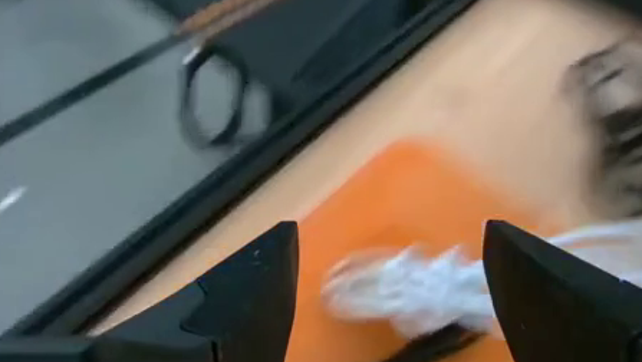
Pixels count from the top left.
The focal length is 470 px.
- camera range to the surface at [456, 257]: 0.265 m.
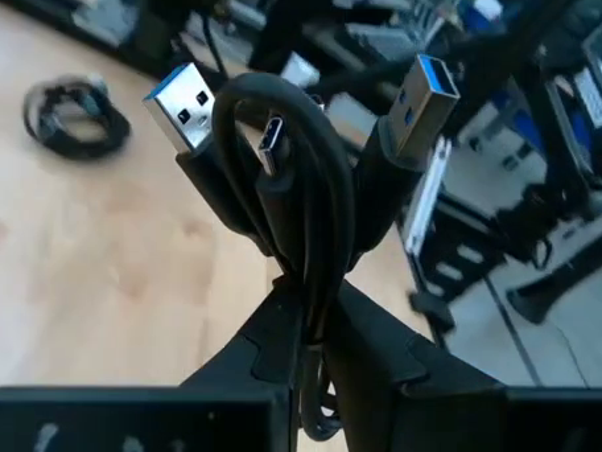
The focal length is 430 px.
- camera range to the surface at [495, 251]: 0.656 m.
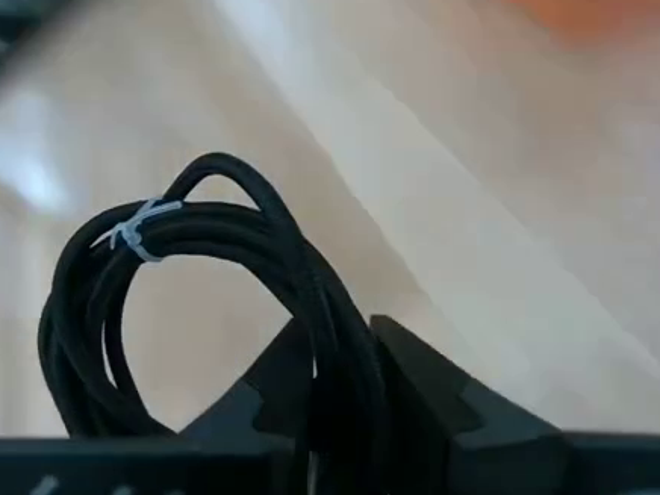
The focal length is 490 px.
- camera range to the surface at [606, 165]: 0.190 m.
